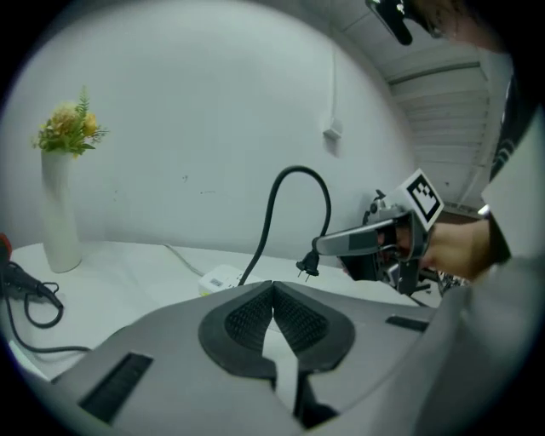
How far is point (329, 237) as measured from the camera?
0.154 m

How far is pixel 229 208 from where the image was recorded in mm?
419

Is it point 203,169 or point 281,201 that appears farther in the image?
point 281,201

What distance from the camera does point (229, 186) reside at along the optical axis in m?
0.406

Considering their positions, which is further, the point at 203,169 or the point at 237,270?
the point at 203,169

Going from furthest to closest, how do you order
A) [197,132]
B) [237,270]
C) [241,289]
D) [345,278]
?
1. [345,278]
2. [197,132]
3. [237,270]
4. [241,289]

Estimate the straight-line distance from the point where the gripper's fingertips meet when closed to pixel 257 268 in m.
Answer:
0.277

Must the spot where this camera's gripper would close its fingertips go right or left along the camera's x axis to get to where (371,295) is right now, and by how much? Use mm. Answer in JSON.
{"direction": "right", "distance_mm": 293}

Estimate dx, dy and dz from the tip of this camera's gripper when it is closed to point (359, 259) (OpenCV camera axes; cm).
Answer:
(11.6, 0.6, 4.8)

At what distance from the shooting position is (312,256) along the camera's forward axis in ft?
0.553

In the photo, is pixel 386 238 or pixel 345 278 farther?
pixel 345 278

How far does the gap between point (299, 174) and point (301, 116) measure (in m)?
0.261

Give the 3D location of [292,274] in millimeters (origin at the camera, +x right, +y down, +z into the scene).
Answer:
(59, 172, 367)

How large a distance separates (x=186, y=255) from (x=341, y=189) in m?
0.730

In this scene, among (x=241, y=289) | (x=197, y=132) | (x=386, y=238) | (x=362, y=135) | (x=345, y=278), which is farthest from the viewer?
(x=362, y=135)

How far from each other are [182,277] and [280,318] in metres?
0.266

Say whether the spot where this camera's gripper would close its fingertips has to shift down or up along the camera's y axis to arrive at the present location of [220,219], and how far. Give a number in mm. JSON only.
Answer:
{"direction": "up", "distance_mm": 48}

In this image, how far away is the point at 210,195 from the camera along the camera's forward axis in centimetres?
38.7

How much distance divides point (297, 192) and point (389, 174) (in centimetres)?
106.0

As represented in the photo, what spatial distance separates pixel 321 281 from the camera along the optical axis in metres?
0.355

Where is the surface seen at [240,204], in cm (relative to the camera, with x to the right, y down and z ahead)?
(-11.1, -4.5, 43.2)

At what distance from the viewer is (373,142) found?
0.704m

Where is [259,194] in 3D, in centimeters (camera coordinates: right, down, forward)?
(-4.9, -8.3, 45.3)

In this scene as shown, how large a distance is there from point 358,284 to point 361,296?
6.8 cm

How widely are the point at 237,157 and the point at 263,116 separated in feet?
0.619

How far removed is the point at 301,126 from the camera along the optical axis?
0.463m

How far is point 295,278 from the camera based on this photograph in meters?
0.349
